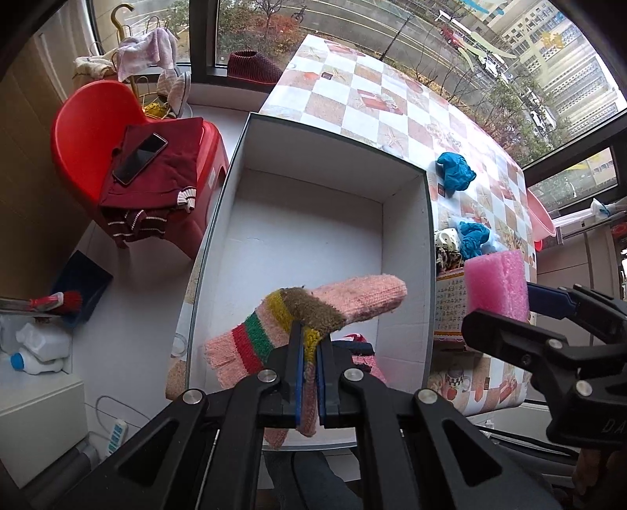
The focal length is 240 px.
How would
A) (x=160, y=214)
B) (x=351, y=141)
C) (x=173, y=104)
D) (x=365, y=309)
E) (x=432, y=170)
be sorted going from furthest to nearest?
(x=173, y=104) > (x=160, y=214) > (x=432, y=170) > (x=351, y=141) > (x=365, y=309)

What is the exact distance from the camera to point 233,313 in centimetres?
24.3

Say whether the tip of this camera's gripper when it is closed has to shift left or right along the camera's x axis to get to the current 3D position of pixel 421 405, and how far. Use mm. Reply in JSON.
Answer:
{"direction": "right", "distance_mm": 36}

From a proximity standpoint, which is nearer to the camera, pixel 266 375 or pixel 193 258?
pixel 266 375

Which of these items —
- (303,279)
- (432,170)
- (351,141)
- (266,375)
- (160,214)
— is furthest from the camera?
(160,214)

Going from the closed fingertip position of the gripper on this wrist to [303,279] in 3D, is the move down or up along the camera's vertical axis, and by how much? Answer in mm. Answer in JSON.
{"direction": "up", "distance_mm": 22}

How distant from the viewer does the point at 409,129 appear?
383 millimetres

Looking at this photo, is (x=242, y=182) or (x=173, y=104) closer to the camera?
(x=242, y=182)

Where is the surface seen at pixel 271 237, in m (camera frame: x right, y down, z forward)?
(-0.040, -0.034, 0.270)

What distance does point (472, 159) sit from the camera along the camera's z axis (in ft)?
1.421

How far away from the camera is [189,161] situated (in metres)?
0.491

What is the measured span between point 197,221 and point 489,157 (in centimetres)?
80.5

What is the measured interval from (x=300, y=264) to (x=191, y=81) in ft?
3.385

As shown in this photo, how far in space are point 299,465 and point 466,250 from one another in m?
0.446

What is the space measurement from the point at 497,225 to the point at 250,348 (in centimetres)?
56.3

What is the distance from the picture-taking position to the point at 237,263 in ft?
0.835

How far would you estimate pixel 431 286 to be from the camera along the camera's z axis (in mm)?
209

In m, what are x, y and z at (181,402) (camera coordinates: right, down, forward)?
(-0.040, 0.043, 0.060)

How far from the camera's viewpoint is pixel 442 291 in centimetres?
22.9

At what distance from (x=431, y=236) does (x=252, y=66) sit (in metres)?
0.911

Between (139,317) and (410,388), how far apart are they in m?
0.828

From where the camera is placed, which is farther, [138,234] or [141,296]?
[141,296]

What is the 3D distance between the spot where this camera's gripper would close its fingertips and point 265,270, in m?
0.142

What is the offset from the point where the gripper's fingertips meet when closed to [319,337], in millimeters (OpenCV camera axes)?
(6, -4, -27)

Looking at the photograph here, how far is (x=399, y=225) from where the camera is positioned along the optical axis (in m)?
0.277

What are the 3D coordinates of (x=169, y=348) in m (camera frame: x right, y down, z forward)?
(-0.467, 0.273, 0.688)

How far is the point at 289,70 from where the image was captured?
1.108 feet
